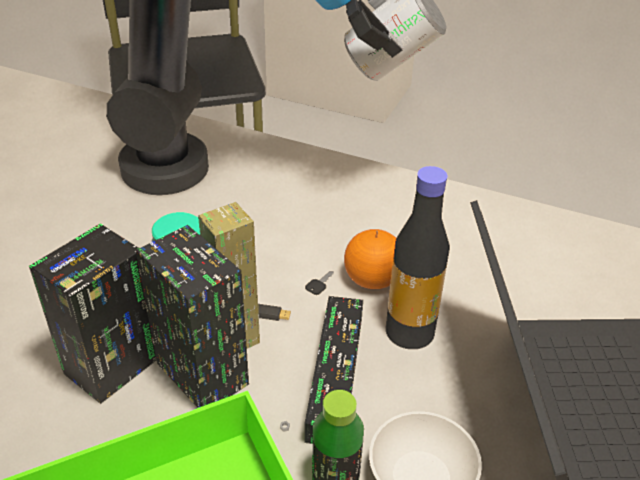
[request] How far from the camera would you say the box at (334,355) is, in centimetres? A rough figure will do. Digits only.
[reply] 81
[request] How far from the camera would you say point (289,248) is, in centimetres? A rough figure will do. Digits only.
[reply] 100
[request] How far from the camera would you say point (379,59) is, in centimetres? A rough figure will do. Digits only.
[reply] 91
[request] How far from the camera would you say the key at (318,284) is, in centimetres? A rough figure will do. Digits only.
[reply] 95
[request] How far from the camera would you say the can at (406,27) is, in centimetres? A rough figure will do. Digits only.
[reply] 88
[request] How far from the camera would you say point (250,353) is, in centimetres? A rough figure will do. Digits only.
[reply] 86
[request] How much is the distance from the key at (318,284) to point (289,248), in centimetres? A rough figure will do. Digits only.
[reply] 8
